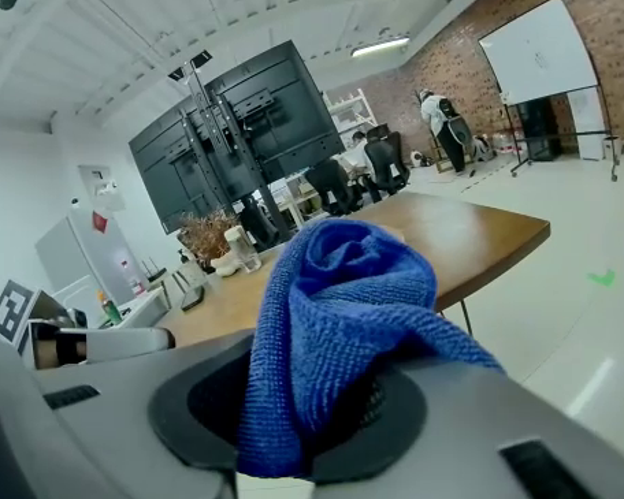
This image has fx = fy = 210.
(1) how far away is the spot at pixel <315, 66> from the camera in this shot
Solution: around 304.7 centimetres
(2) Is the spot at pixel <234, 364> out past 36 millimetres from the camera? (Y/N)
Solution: Y
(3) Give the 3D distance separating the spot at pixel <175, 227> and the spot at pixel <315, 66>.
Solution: around 397.1 centimetres
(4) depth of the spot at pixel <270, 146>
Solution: around 95.4 centimetres
